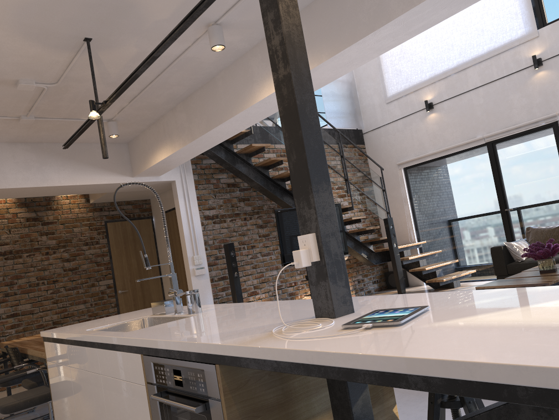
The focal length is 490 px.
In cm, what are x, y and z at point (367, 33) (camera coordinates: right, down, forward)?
(56, -113, 315)

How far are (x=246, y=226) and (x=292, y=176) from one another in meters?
5.44

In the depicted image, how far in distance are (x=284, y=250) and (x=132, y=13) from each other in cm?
370

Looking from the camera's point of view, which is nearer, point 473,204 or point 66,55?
point 66,55

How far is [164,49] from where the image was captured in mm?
2598

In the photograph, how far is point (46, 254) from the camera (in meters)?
7.08

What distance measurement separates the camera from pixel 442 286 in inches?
297

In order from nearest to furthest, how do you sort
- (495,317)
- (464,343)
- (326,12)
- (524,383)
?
(524,383) < (464,343) < (495,317) < (326,12)

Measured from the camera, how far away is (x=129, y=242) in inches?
309

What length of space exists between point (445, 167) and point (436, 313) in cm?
696

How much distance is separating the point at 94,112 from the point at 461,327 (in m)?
2.75

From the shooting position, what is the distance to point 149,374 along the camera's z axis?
6.61 feet

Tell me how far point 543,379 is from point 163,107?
4.88 m

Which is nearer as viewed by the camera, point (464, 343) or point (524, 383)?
point (524, 383)

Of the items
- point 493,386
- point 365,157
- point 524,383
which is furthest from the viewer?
point 365,157

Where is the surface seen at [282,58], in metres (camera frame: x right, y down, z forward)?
(0.01, -0.53, 1.75)

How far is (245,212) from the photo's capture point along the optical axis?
23.6 feet

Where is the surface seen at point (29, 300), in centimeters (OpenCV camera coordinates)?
(-349, 127, 683)

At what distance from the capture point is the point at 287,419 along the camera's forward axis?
1.70m

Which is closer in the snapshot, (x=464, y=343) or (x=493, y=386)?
(x=493, y=386)

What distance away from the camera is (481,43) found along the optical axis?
23.7ft

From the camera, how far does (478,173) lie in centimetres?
750

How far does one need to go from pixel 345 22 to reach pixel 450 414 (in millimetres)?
2591
